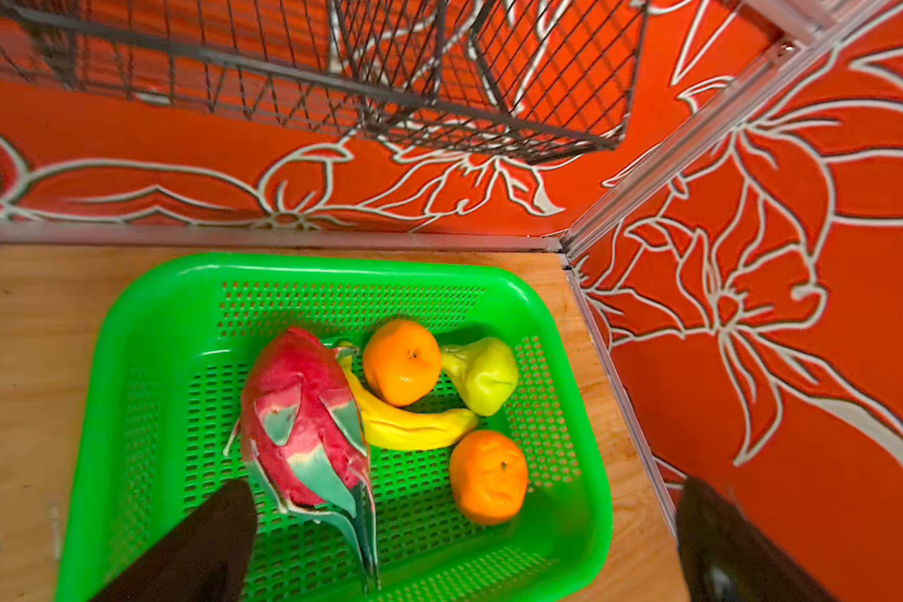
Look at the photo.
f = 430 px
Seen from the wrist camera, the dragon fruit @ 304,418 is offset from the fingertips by 0.11 m to the left.
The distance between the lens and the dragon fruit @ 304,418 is 0.30 m.
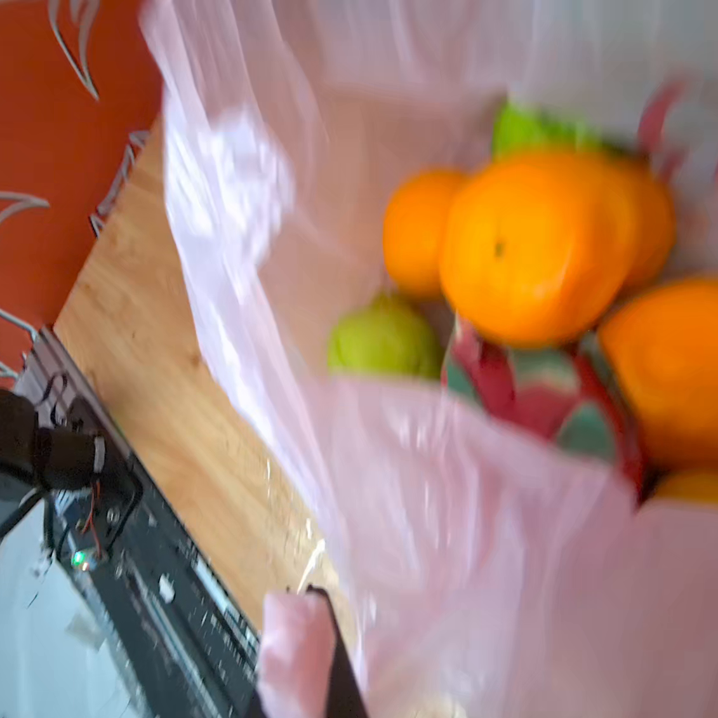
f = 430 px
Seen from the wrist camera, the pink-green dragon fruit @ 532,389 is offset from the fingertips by 0.09 m to the right.
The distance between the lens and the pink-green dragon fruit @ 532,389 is 0.18 m.
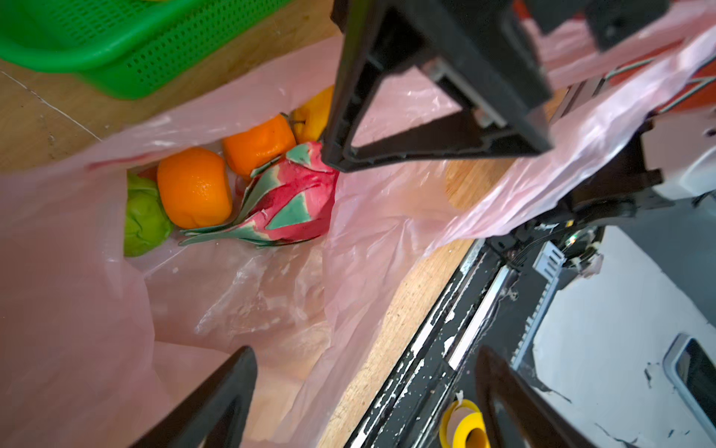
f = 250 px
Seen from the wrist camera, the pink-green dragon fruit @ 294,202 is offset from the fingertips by 0.06 m to the left.
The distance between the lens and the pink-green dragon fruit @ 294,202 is 0.22 m.
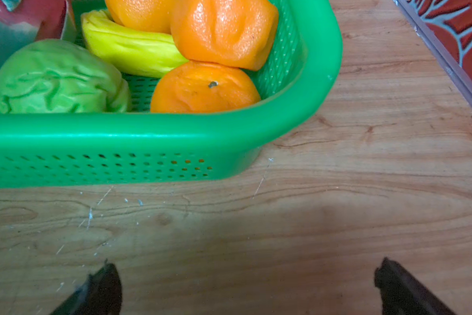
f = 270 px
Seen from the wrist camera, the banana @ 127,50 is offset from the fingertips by 0.10 m to the left.
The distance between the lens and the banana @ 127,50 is 0.22 m.
